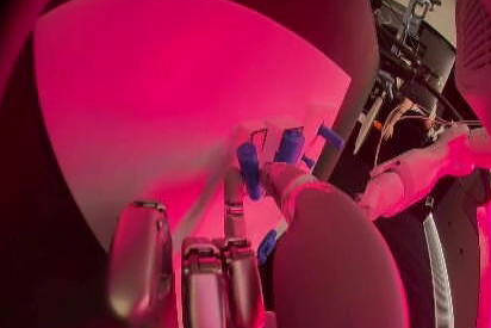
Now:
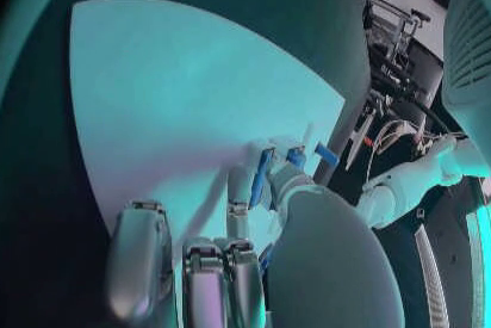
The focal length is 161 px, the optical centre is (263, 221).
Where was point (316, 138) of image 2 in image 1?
[318, 119]
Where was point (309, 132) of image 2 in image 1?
[310, 113]
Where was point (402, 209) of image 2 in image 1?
[410, 198]
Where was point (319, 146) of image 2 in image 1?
[323, 127]
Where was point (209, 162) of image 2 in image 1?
[200, 153]
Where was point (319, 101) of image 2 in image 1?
[324, 82]
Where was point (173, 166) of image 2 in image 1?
[160, 161]
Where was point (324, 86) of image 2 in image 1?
[329, 65]
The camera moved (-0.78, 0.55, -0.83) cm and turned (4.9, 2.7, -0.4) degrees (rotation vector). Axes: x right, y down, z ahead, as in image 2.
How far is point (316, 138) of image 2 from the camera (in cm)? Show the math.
Match in image 1: (318, 119)
Lens distortion: too large to triangulate
Depth ≈ 24.8 cm
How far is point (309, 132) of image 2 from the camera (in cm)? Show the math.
Match in image 1: (310, 113)
Lens distortion: too large to triangulate
Depth ≈ 21.3 cm
